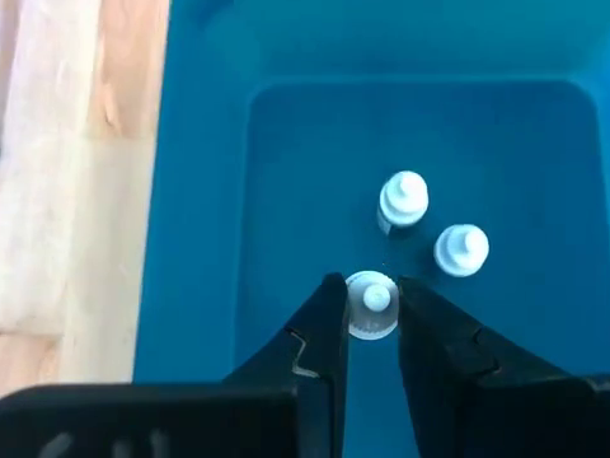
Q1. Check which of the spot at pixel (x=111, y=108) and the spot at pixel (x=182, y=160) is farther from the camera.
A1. The spot at pixel (x=111, y=108).

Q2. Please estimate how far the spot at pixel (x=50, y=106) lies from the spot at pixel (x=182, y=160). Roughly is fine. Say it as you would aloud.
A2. Twelve centimetres.

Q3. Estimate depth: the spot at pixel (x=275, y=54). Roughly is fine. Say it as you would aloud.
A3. Nineteen centimetres.

